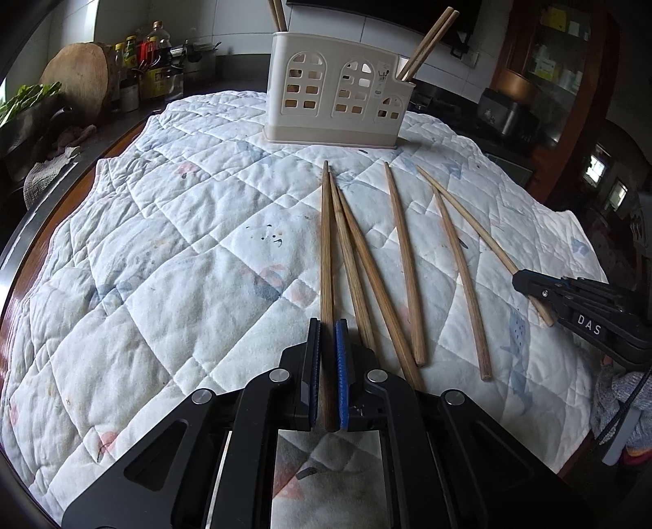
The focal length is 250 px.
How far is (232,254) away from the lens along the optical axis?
15.7 cm

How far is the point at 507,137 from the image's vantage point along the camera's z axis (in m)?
0.83

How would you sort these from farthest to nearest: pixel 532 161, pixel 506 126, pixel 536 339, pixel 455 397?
pixel 532 161 > pixel 506 126 > pixel 536 339 > pixel 455 397

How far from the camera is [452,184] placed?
0.30 m

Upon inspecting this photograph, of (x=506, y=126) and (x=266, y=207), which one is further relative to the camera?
(x=506, y=126)

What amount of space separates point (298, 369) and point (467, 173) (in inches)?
15.90

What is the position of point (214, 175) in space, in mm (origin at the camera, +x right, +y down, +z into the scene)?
(-112, -86, 219)

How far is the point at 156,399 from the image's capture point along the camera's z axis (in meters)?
0.09

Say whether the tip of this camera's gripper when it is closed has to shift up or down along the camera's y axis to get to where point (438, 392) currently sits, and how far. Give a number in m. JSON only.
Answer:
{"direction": "down", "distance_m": 0.036}

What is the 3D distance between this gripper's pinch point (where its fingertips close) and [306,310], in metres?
0.02

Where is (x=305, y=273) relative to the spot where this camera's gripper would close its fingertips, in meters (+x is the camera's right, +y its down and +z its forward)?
(-0.015, -0.028, 0.027)

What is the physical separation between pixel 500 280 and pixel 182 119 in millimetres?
523

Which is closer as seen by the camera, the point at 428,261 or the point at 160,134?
the point at 428,261

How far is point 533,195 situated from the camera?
94.6 centimetres

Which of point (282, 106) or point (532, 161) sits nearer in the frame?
point (282, 106)

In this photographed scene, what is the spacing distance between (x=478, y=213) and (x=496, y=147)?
86.3 centimetres

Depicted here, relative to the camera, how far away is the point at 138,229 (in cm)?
15.8

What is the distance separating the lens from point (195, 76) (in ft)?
2.10

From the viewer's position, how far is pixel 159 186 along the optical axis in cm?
19.8

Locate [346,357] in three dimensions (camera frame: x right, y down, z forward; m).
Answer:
(0.007, 0.036, 0.090)

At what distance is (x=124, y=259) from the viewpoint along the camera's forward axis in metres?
0.14

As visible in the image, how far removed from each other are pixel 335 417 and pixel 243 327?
66mm

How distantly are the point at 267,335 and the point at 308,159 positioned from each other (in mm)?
207

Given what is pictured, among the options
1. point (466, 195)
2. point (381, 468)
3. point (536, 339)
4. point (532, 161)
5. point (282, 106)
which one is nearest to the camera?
point (381, 468)

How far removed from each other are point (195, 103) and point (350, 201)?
48.1 centimetres

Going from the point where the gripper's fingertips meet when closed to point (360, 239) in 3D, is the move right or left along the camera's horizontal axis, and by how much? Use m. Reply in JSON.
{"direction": "right", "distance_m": 0.023}

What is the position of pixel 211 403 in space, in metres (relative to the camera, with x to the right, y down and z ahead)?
(-0.035, 0.042, 0.060)
